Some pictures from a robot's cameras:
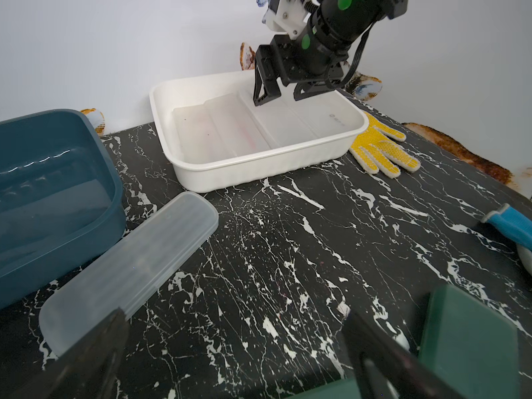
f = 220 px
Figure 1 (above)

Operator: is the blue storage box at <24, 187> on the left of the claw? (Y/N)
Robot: Y
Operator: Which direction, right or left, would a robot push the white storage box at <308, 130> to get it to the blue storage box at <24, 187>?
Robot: left
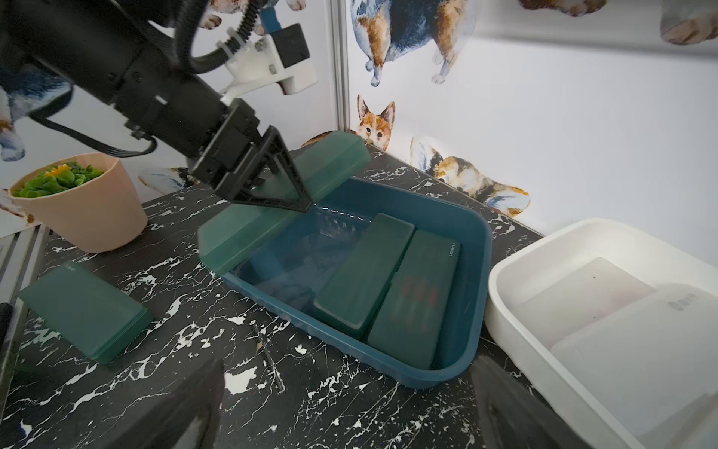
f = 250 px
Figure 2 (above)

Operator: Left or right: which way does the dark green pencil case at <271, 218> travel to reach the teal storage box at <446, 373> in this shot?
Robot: right
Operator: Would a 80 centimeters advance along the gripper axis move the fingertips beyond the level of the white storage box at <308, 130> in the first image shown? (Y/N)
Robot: Y
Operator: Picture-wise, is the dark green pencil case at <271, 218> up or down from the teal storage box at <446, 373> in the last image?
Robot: up
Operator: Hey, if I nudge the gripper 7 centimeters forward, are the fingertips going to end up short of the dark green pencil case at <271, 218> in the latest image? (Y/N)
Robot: Y
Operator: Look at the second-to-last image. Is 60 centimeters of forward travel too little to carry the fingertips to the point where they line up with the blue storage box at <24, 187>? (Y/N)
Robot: N
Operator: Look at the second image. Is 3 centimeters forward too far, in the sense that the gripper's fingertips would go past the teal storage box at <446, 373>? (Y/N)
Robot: N
